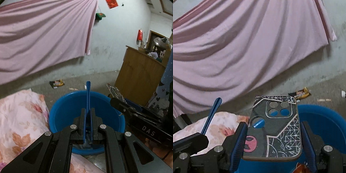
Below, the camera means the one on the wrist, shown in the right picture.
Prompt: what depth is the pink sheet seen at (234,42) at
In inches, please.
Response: 38.8 in

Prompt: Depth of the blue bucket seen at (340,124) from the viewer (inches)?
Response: 7.9 in

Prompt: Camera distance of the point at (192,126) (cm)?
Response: 36.8 cm

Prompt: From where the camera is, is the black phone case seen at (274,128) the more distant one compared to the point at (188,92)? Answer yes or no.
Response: No

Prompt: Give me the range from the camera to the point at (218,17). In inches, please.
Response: 35.0 in

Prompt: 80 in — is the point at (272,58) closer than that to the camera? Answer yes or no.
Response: Yes

